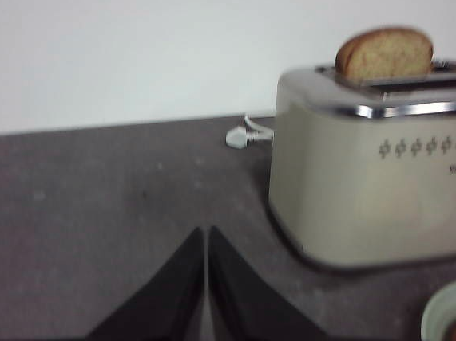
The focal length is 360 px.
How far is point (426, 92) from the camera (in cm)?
30.8
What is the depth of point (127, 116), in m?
0.757
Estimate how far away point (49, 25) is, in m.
0.653
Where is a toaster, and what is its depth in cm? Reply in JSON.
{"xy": [360, 198], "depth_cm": 31.3}
